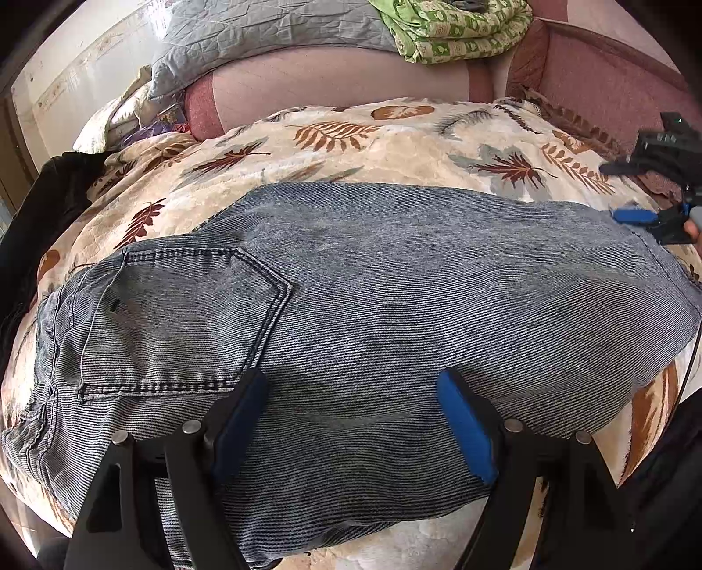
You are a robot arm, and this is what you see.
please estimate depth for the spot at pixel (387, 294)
about 13.6 centimetres

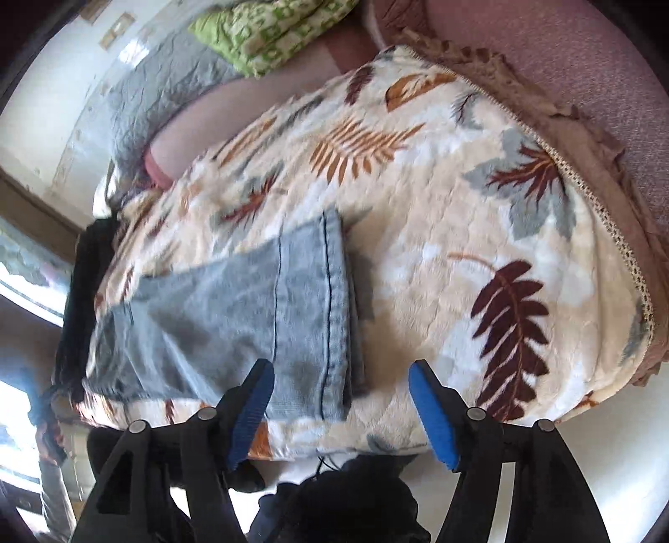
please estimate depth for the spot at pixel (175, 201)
about 53.6 centimetres

